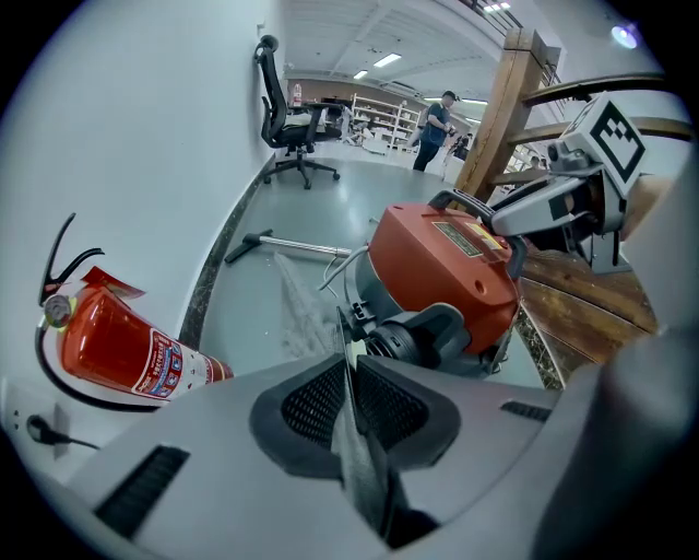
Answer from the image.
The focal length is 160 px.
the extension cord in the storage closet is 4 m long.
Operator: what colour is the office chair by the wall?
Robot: the office chair is black.
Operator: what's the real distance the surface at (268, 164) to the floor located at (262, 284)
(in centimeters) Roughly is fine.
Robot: approx 151 cm
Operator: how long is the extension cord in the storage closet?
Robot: the extension cord in the storage closet is 4 m long.
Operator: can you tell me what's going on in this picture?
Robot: it's a fisheye view from a gripper in an indoor workspace, with a red and grey machine on the floor, a fire extinguisher by the wall, a wooden railing on the right, and an office chair and a person further back.
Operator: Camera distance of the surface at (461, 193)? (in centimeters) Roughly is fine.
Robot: About 17 cm.
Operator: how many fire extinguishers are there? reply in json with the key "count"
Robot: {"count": 1}
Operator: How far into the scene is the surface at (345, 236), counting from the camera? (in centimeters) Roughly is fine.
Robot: I'd estimate 85 cm.
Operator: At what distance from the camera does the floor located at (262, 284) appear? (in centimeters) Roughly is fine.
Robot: Roughly 57 cm from the viewpoint.
